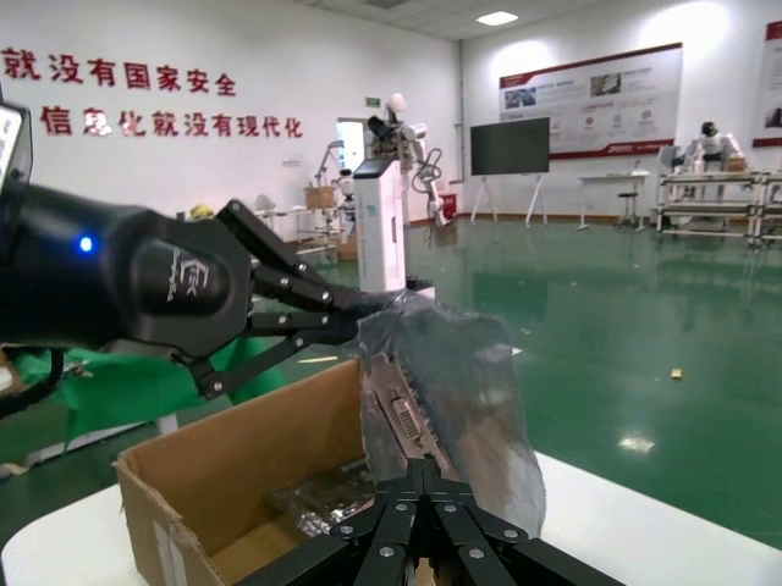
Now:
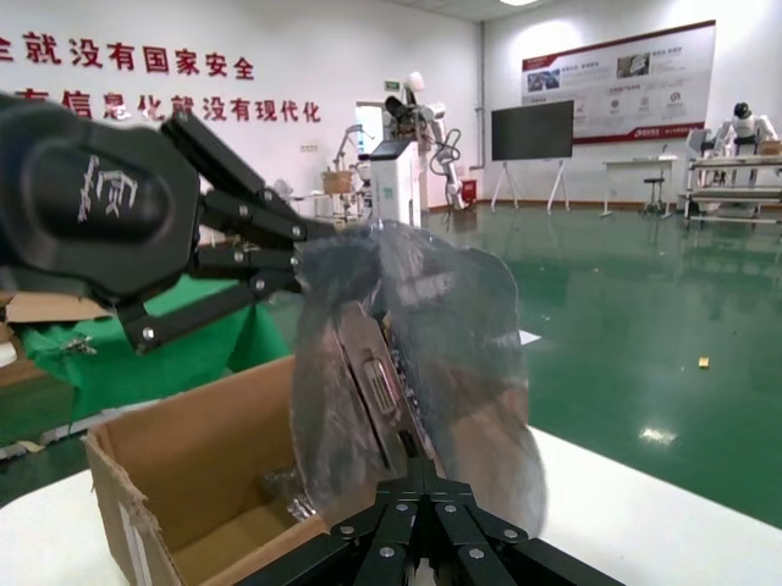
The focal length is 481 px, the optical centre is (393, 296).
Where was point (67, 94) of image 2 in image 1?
[46, 110]
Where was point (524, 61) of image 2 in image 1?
[502, 79]
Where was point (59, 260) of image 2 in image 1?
[154, 333]
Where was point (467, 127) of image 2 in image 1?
[447, 142]
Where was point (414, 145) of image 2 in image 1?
[397, 164]
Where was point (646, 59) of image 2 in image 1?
[618, 78]
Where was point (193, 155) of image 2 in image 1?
[242, 235]
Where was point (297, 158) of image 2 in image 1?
[279, 173]
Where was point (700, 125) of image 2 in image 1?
[670, 142]
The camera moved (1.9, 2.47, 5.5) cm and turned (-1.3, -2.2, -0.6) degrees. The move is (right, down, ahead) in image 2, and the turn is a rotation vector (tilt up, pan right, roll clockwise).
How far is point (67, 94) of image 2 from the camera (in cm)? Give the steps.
Match in image 1: (46, 110)
Lens distortion: small
Corrected for the turn = (46, 110) rotated by (1.3, 2.2, 0.6) degrees = (72, 99)
Parallax in x = 72 - 67 = 5 px, too small to triangulate
Estimated depth ≈ 451.9 cm
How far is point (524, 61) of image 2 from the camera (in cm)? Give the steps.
Match in image 1: (502, 79)
Lens distortion: small
Corrected for the turn = (502, 79) rotated by (1.3, 2.2, 0.6) degrees = (525, 65)
Parallax in y = 65 - 61 = 4 px, too small to triangulate
Estimated depth ≈ 659.6 cm
